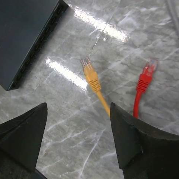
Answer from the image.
Input: How far forward of the tool tip is the yellow plug at x=90, y=74, along the tool axis? I need it in cm.
Output: Approx. 4.3cm.
Input: Still short of the red plug at x=146, y=78 after the jaws advance 2cm straight ahead? Reply YES or NO.
Output: YES.
Input: Would the tool's pointing direction hit within 5cm of the switch at x=17, y=41? Reply YES or NO.
Output: NO.
Input: The switch at x=17, y=41 — how far ahead of the fingertips along the approach axis? I need it in cm.
Output: Approx. 10.5cm.
Input: To grab the yellow plug at x=90, y=74, do I steer left or right?
Output: Right.
Input: How far left or right should I steer the arm to line up with the red plug at x=146, y=78? I need it in cm.
Output: Right by 8.2cm.
